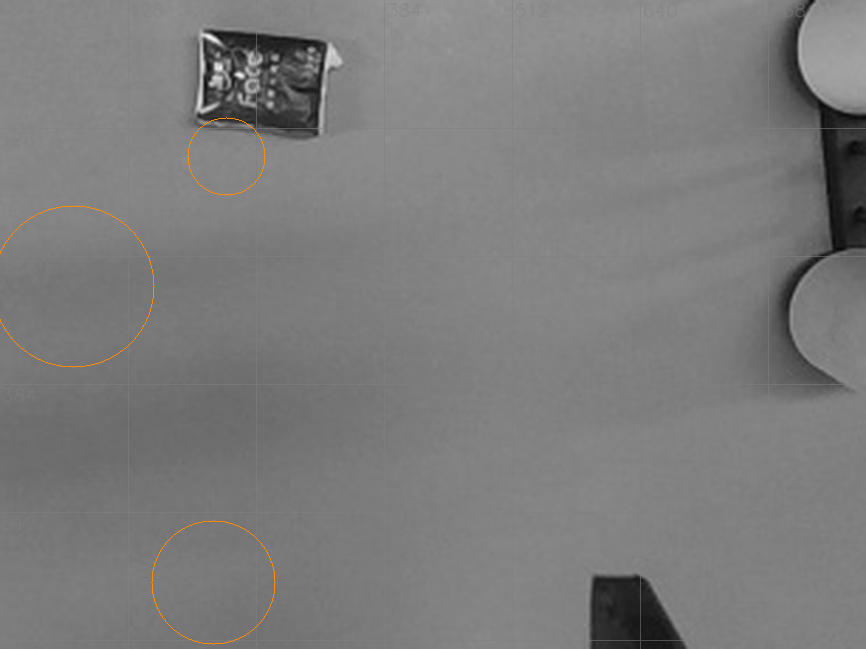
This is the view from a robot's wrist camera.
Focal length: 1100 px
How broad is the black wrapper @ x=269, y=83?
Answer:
7.6 cm.
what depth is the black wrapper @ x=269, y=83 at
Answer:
64.4 cm.
